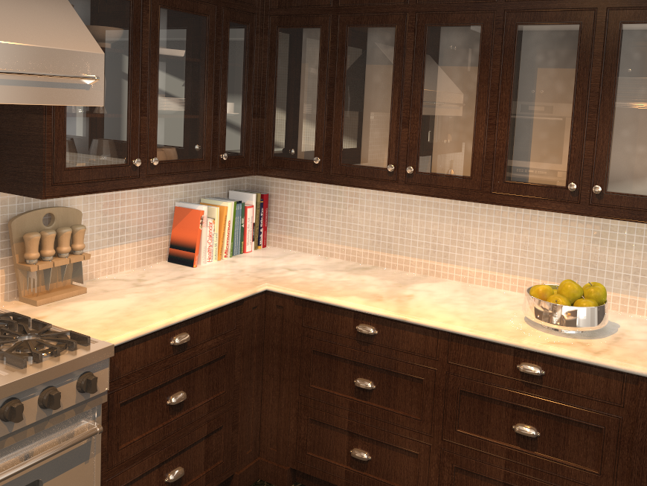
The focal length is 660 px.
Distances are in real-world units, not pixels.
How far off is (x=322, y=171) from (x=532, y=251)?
1028 mm

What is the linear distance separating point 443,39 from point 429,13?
13 cm

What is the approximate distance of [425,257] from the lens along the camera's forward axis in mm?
3213

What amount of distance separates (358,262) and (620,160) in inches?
56.4

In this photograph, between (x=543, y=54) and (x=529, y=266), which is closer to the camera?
(x=543, y=54)

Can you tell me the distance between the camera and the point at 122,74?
2483mm

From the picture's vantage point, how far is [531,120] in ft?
8.37

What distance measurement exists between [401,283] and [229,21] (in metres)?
1.44

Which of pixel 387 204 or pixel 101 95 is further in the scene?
pixel 387 204

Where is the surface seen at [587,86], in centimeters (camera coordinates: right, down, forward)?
(101, -59, 242)

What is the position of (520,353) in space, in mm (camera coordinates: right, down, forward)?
(714, 397, 2419)

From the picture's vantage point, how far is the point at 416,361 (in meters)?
2.65

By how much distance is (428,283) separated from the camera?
3.09 m

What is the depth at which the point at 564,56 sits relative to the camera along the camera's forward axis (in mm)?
2445

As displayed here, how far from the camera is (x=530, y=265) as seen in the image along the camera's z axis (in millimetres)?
2947

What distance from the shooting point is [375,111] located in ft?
9.52

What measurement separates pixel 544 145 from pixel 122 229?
1865 millimetres

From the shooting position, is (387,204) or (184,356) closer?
(184,356)

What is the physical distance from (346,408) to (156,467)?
30.9 inches

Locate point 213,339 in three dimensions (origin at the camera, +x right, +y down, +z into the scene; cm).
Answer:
(-44, 38, 273)

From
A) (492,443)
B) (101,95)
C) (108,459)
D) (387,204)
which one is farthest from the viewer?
(387,204)

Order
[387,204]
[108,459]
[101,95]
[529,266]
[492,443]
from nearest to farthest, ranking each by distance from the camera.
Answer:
[101,95] < [108,459] < [492,443] < [529,266] < [387,204]

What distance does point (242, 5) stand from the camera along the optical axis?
2.99 m
